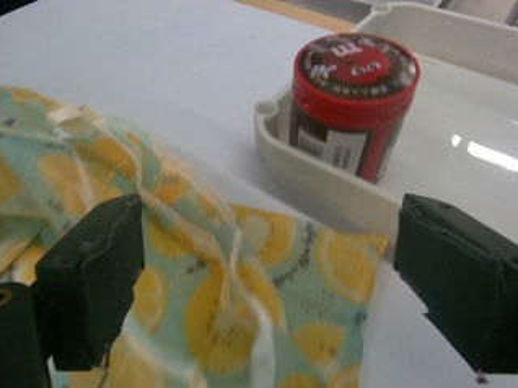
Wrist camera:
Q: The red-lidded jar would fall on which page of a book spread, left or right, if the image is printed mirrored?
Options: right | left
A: left
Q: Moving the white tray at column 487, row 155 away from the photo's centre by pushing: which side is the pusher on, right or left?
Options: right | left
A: left
